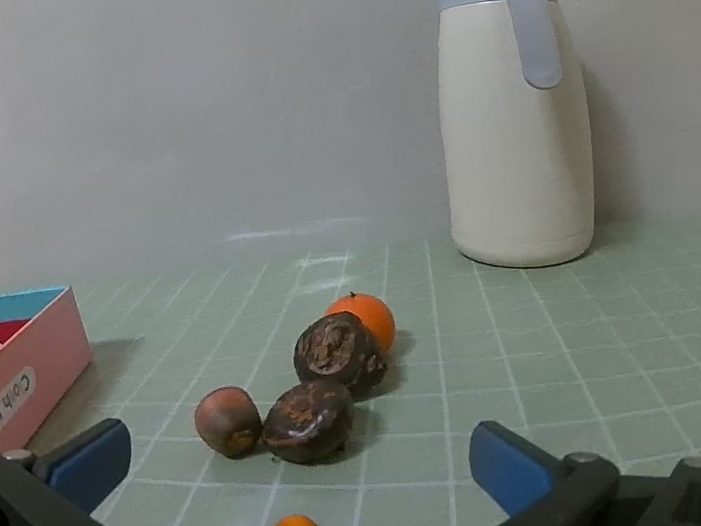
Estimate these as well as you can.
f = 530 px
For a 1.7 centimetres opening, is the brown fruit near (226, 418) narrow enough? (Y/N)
N

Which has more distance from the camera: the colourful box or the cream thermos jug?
the cream thermos jug

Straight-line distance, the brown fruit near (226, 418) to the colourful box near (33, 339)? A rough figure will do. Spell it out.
fourteen centimetres

